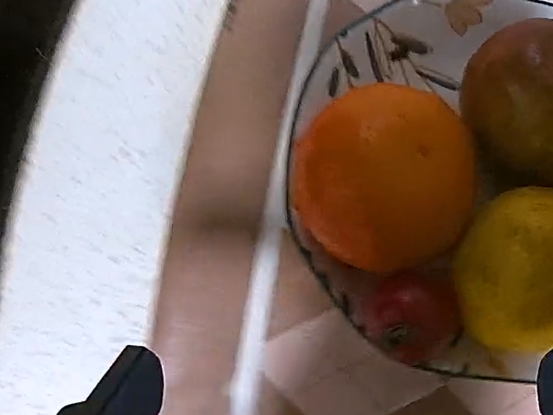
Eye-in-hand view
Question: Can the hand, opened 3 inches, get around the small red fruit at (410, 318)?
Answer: Yes

